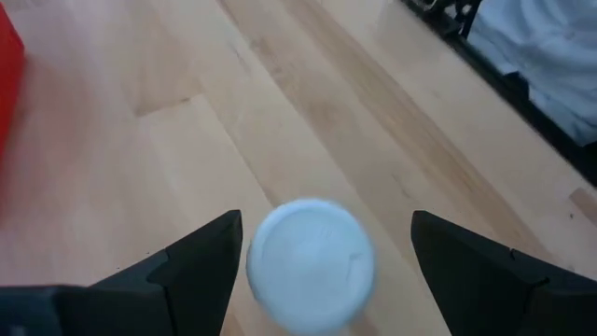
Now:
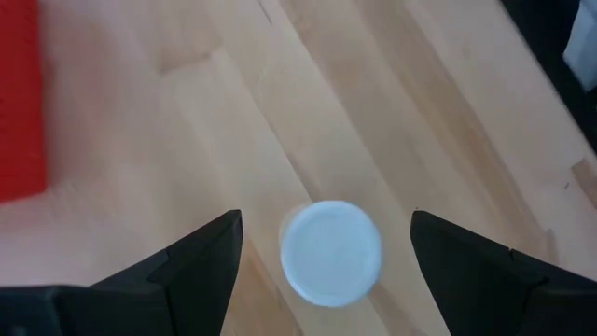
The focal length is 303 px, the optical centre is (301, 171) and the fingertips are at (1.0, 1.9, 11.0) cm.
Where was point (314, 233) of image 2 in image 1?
[293, 236]
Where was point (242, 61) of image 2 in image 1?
[221, 104]
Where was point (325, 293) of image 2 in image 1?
[307, 310]
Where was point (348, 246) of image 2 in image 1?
[334, 250]
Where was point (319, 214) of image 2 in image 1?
[299, 213]
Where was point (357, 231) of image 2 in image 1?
[344, 231]
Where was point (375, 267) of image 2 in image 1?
[367, 275]
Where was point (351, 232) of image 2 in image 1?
[336, 234]
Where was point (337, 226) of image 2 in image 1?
[319, 227]
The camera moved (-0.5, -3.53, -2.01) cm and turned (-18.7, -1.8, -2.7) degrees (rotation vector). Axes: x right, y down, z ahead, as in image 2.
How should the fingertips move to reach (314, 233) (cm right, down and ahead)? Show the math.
Same point in image 1: (293, 236)
Lens distortion: small
With the camera's turn undone = (293, 236) rotated by (18.7, 1.8, 2.7) degrees = (302, 136)
Parallax in y = 136 - 233 = -97 px
Pixels from centre = 136 - 171 = -35 px
Depth = (focal length * move down - pixels from centre * move ahead) / parallax = (303 * (-3.53) - (-35) * (-2.01)) / (-97) = (-1069.59 - 70.35) / (-97) = -1139.94 / (-97) = 11.8 cm
Right of the camera = (x - centre x) * depth / focal length = (314 - 301) * 11.8 / 303 = 0.5 cm
Down from the camera = (y - centre y) * depth / focal length = (233 - 171) * 11.8 / 303 = 2.4 cm
From the fingertips = (right, down, depth) - fingertips = (0.5, 2.4, 11.8) - (1.0, 1.9, 11.0) = (-0.5, 0.5, 0.8) cm
If I closed now, would that point be between the fingertips? maybe
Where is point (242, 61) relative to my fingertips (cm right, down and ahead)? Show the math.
Same point in image 1: (221, 104)
Lens distortion: small
With the camera's turn undone = (221, 104) rotated by (18.7, 1.8, 2.7) degrees = (227, -15)
Parallax in y = -15 - 61 = -76 px
Pixels from centre = -15 - 171 = -186 px
Depth = (focal length * move down - pixels from centre * move ahead) / parallax = (303 * (-3.53) - (-186) * (-2.01)) / (-76) = (-1069.59 - 373.86) / (-76) = -1443.45 / (-76) = 19.0 cm
Right of the camera = (x - centre x) * depth / focal length = (242 - 301) * 19.0 / 303 = -3.7 cm
Down from the camera = (y - centre y) * depth / focal length = (61 - 171) * 19.0 / 303 = -6.9 cm
From the fingertips = (right, down, depth) - fingertips = (-3.7, -6.9, 19.0) - (1.0, 1.9, 11.0) = (-4.7, -8.8, 8.0) cm
If I closed now, would that point be between the fingertips? no
